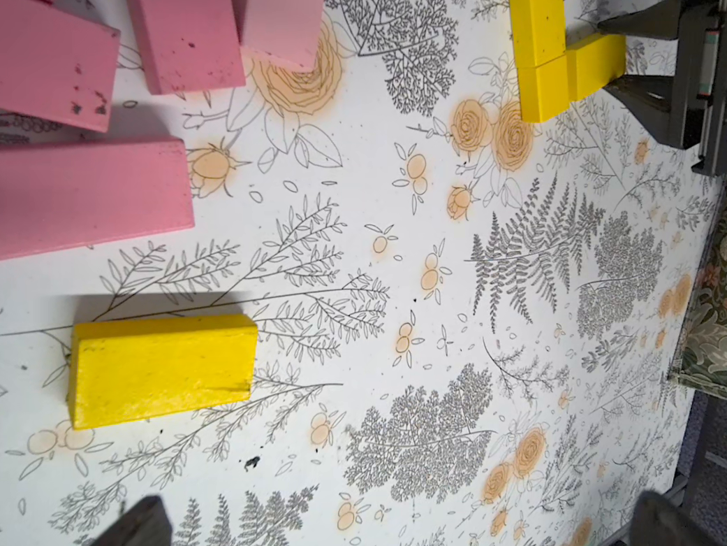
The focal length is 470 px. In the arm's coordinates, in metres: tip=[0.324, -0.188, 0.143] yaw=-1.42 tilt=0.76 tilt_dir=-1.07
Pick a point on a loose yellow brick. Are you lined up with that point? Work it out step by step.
Loose yellow brick: at (163, 369)
Spot straight below the gripper: (201, 342)
Gap right in the picture ≈ -0.013 m
Gap up in the picture ≈ -0.006 m
Picture right, in the arm's axes = (cos(yaw), sin(yaw)) = (cos(-1.42), sin(-1.42)) = (0.150, -0.989)
Picture up, in the arm's axes = (-sin(yaw), cos(yaw)) = (0.989, 0.150)
Move = gap right × picture right + gap up × picture up = -0.013 × (0.150, -0.989) + (-0.006) × (0.989, 0.150) = (-0.008, 0.012) m
Target = tip + move = (0.324, -0.188) + (-0.008, 0.012) = (0.316, -0.176) m
Length of the move = √((-0.008)² + 0.012²) = 0.014 m
Lined up (within 0.02 m)? 0.014 < 0.02, so yes
